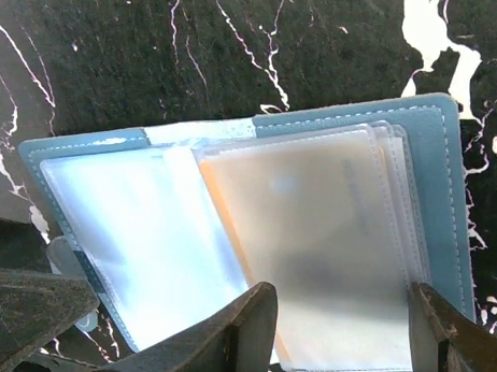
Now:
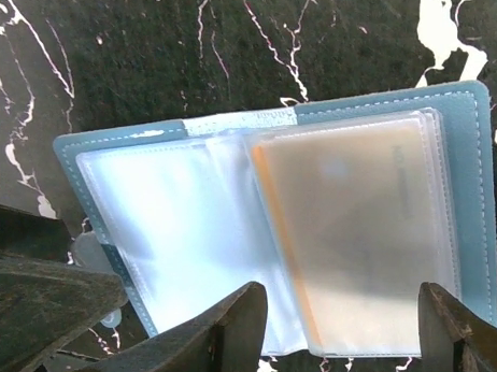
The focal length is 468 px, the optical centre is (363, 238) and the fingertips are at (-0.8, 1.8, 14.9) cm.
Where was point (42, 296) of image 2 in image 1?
[1, 305]
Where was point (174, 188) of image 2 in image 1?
[140, 196]
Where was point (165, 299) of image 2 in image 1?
[138, 306]
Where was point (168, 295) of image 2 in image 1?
[142, 302]
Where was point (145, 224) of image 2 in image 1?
[114, 230]
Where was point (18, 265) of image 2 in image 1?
out of view
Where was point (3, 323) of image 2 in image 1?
out of view
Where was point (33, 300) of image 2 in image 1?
out of view
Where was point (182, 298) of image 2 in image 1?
[159, 307]
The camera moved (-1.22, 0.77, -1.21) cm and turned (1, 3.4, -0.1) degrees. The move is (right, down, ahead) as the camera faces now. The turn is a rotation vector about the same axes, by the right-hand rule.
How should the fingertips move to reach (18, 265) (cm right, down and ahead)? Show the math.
Same point in image 1: out of view, so can't triangulate
Depth ≈ 13.5 cm
Right of the camera = (x - centre x) · depth / focal length = (18 - 363) · 13.5 / 468 = -10.0 cm
Down from the camera = (y - centre y) · depth / focal length = (265 - 238) · 13.5 / 468 = 0.8 cm
From the fingertips = (right, down, depth) - fingertips = (-10.0, 0.8, 13.5) - (-0.8, 1.8, 14.9) = (-9.2, -1.0, -1.4) cm
Between the fingers? no
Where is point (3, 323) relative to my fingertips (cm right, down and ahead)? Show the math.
Same point in image 1: out of view, so can't triangulate
Depth ≈ 13.4 cm
Right of the camera = (x - centre x) · depth / focal length = (3 - 363) · 13.4 / 468 = -10.3 cm
Down from the camera = (y - centre y) · depth / focal length = (323 - 238) · 13.4 / 468 = 2.4 cm
From the fingertips = (right, down, depth) - fingertips = (-10.3, 2.4, 13.4) - (-0.8, 1.8, 14.9) = (-9.5, 0.6, -1.5) cm
Between the fingers? no
